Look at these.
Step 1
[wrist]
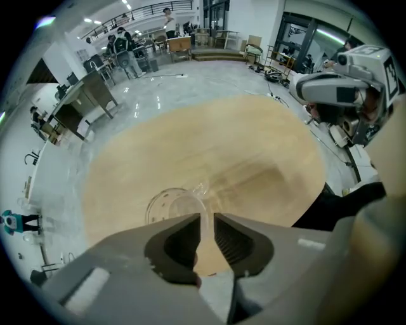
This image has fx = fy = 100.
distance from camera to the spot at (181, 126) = 27.9 cm
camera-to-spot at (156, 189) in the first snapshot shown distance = 20.5 cm
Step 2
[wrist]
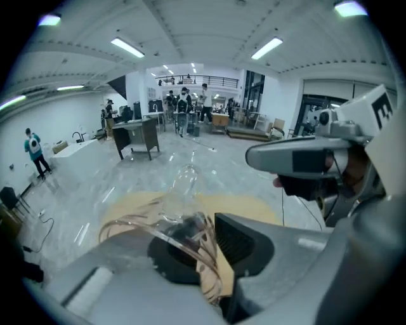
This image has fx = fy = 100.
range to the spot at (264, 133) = 356.6 cm
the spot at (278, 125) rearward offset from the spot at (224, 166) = 117.0 cm
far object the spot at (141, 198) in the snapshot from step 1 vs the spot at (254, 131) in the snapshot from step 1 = the spot at (254, 131) in the snapshot from step 1
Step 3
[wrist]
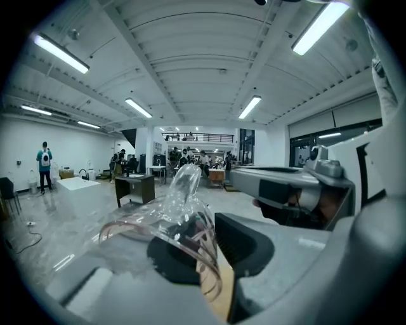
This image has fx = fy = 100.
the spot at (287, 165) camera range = 261.5 cm
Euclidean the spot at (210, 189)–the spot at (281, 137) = 315.2 cm
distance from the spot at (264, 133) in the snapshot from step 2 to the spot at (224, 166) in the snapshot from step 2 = 316.7 cm
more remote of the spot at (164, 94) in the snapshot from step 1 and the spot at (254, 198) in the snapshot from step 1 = the spot at (164, 94) in the snapshot from step 1
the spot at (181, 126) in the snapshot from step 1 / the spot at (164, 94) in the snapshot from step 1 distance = 135.3 cm
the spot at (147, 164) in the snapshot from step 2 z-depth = 159.9 cm
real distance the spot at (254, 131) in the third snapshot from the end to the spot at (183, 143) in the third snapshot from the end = 22.3 cm
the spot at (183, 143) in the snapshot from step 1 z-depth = 25.4 cm
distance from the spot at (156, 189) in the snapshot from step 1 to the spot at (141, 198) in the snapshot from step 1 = 4.4 cm
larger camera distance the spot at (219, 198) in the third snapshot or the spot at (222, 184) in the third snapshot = the spot at (222, 184) in the third snapshot
